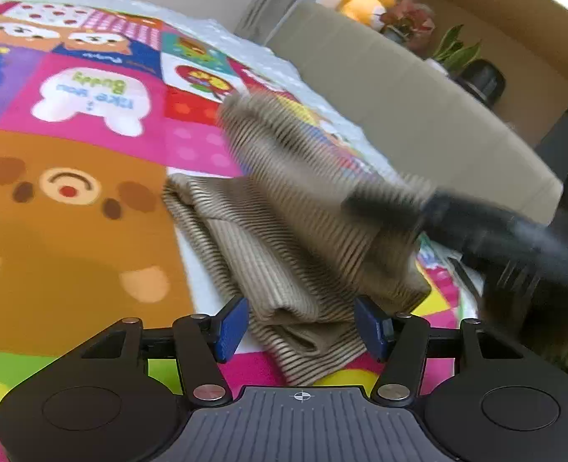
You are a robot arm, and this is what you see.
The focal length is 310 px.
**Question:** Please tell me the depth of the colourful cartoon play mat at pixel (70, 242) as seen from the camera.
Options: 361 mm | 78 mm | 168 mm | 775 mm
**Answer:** 168 mm

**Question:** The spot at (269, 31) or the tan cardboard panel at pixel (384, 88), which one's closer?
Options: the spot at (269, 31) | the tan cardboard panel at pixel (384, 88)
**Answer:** the tan cardboard panel at pixel (384, 88)

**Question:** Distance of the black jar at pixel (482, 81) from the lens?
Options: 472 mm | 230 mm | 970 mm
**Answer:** 970 mm

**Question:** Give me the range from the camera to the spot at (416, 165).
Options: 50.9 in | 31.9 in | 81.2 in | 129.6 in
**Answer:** 31.9 in

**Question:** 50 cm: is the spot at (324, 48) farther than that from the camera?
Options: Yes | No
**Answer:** Yes

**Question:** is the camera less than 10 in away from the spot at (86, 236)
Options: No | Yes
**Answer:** Yes

